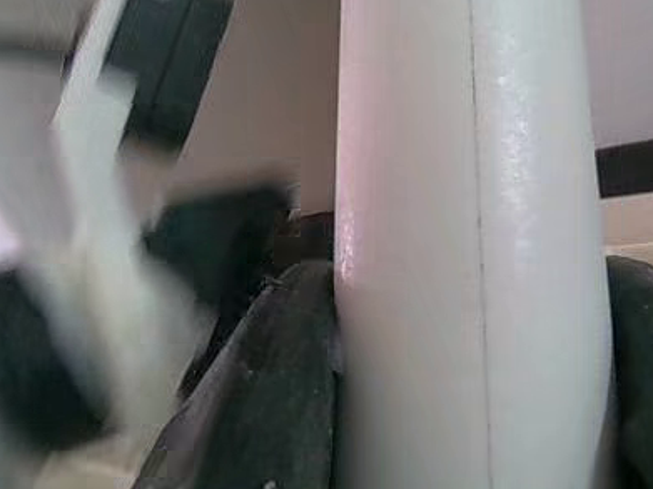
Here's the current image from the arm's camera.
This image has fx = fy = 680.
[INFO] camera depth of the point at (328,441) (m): 0.07
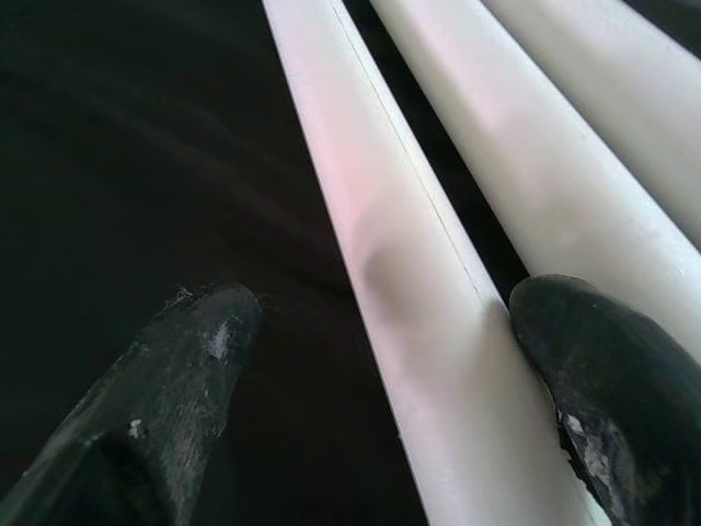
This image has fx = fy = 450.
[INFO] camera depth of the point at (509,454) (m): 0.08
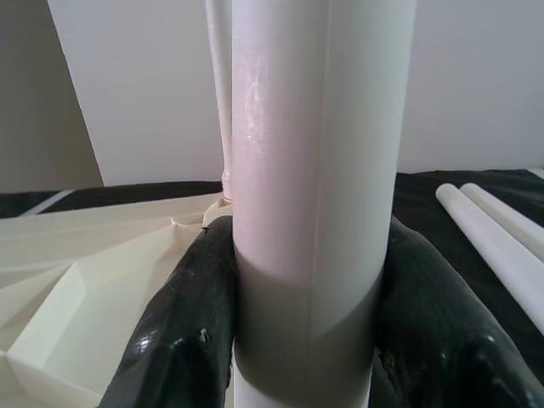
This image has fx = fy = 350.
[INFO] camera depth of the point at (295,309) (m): 0.07
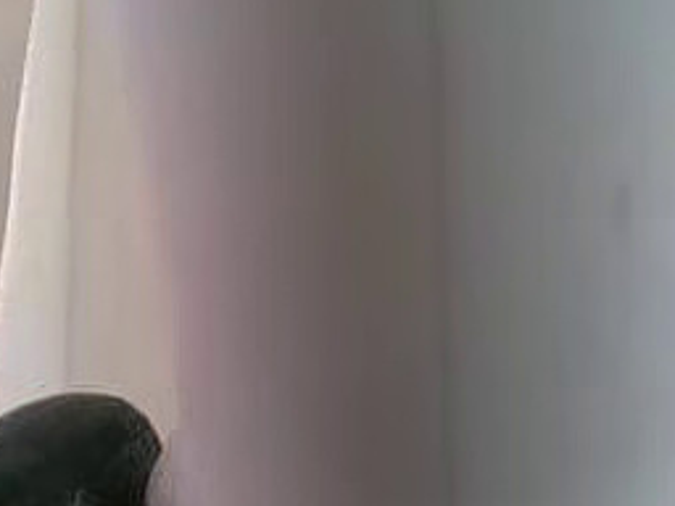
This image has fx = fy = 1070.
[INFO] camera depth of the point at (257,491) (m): 0.07
